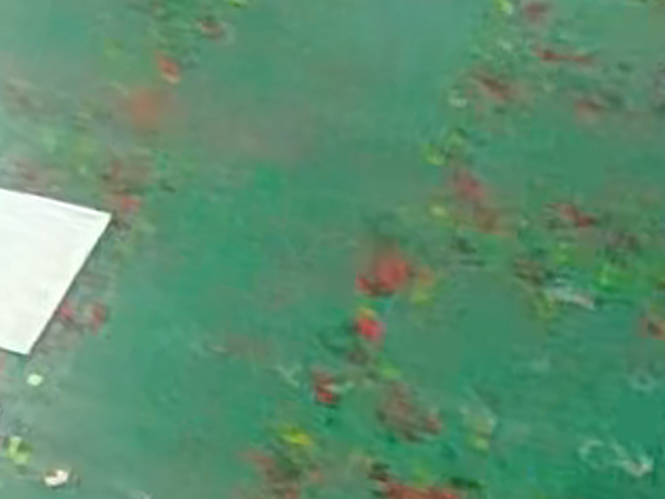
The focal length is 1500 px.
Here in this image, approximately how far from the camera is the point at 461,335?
2.620 ft

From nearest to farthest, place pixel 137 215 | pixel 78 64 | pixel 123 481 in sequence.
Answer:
1. pixel 123 481
2. pixel 137 215
3. pixel 78 64

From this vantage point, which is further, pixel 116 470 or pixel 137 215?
pixel 137 215

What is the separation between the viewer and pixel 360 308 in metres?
0.811

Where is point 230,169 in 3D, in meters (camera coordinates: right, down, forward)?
(-0.061, -0.048, 0.893)

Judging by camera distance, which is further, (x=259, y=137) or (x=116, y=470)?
(x=259, y=137)

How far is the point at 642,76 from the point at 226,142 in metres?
0.263

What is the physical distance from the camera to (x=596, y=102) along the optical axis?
3.042 feet

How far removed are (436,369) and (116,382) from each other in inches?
6.54

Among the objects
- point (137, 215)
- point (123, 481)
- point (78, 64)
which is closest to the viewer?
point (123, 481)

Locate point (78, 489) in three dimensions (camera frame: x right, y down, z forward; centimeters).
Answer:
(-12.4, 11.7, 73.2)

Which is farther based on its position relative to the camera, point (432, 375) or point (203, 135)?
point (203, 135)

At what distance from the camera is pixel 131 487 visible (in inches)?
28.91

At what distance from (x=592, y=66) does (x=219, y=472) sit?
380mm

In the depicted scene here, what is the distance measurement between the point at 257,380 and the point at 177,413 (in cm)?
4.5

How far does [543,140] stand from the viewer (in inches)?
35.48

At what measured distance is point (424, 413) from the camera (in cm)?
76.4

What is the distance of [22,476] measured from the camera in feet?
2.414

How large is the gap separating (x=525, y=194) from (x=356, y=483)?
0.220 metres

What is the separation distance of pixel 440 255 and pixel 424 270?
1.5 cm

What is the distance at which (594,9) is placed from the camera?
39.79 inches

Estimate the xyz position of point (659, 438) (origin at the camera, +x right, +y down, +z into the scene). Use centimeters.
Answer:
(16.0, 9.2, 75.4)

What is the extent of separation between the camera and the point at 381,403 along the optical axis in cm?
76.8
